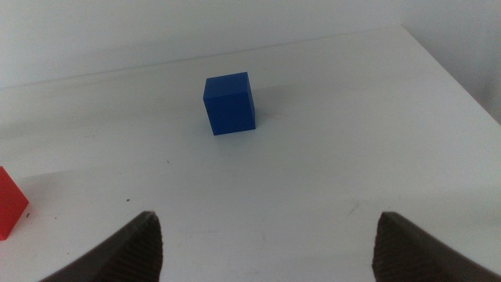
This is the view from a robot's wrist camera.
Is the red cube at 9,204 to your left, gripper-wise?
Yes.
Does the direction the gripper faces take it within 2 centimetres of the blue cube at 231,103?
No.
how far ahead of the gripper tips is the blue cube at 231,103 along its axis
Around 28.8 centimetres.
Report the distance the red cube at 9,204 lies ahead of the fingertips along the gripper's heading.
Around 20.4 centimetres.
